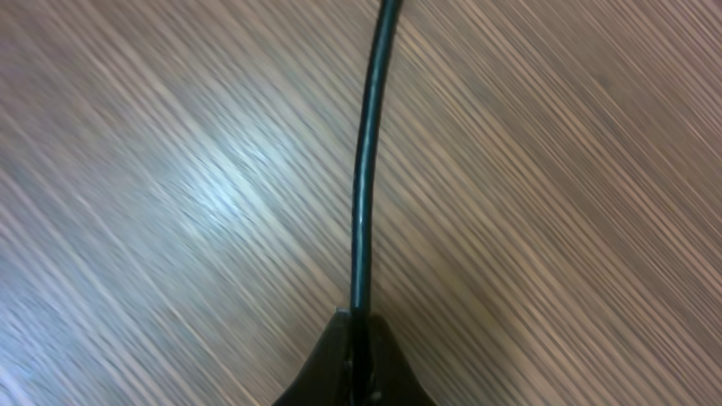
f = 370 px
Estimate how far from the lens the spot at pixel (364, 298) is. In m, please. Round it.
Close to 0.10 meters.
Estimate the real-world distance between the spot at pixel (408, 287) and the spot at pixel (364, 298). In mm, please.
Estimated: 13 millimeters.
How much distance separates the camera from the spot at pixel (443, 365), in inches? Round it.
It's roughly 4 inches from the lens.
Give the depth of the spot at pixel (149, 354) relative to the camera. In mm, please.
Estimated at 94 millimeters.
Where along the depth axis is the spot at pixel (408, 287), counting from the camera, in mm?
106 millimeters from the camera.
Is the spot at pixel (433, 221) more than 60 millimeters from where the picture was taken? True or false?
true
